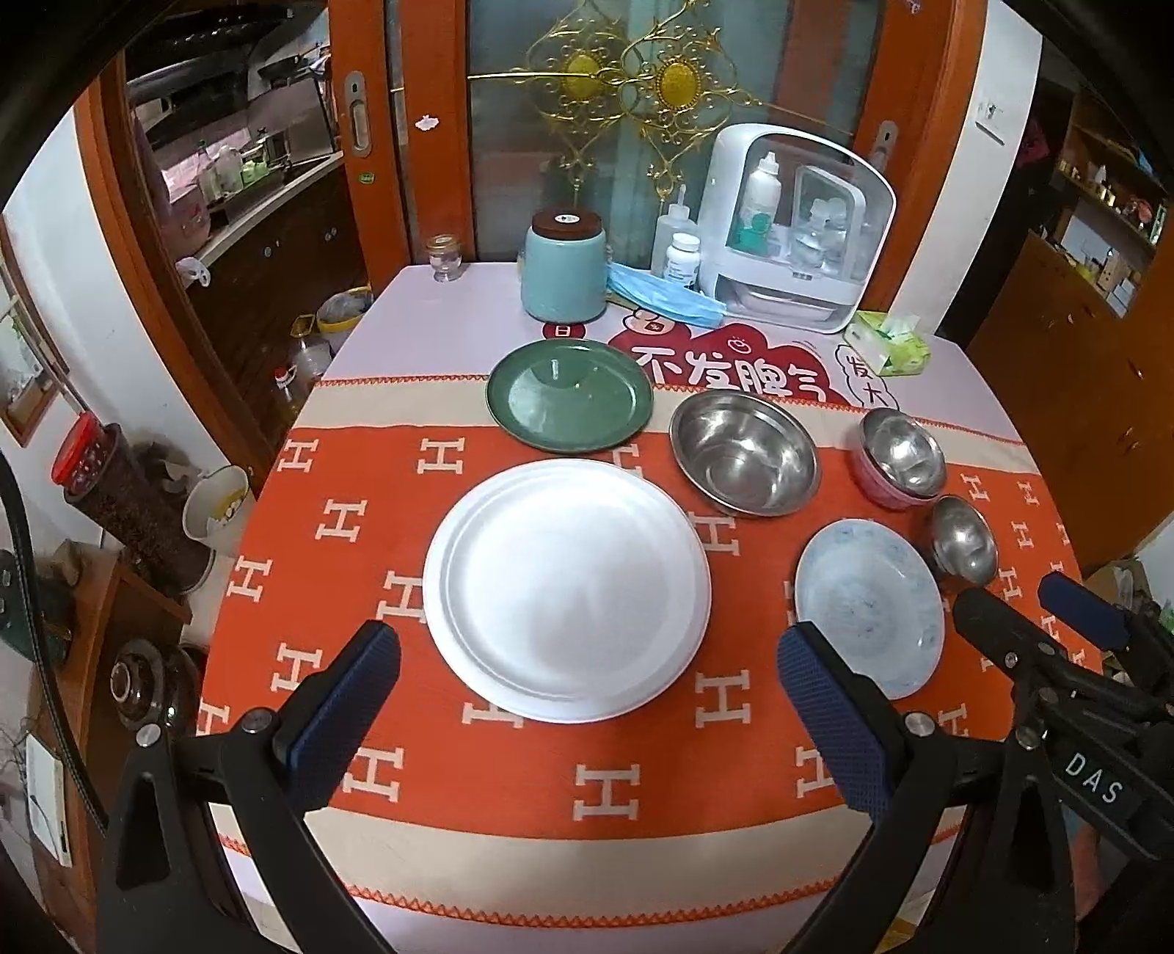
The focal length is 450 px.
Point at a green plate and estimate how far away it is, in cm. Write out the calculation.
Position in the image: (569, 395)
Edges: (486, 396), (653, 396)
Size in pixels = 653 - 486 = 167 px
Physical size: about 17.9 cm
Depth = focal length * physical size / size in pixels = 450 * 17.9 / 167 = 48.2 cm
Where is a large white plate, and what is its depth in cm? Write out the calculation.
Position in the image: (567, 591)
Edges: (423, 591), (711, 591)
Size in pixels = 711 - 423 = 288 px
Physical size: about 23.1 cm
Depth = focal length * physical size / size in pixels = 450 * 23.1 / 288 = 36.1 cm
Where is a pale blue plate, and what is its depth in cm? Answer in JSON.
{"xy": [870, 606], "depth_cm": 36.1}
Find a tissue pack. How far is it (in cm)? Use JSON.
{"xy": [888, 342], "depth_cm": 54.2}
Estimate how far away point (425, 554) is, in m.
0.38
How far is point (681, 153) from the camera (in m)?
0.54
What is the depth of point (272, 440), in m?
1.26
